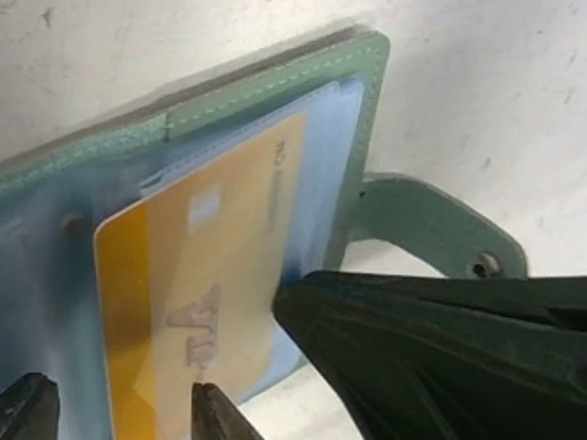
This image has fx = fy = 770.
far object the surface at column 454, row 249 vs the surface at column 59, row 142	The surface at column 454, row 249
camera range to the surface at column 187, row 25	14.0 cm
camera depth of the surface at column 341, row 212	19.8 cm
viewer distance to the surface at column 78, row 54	12.6 cm
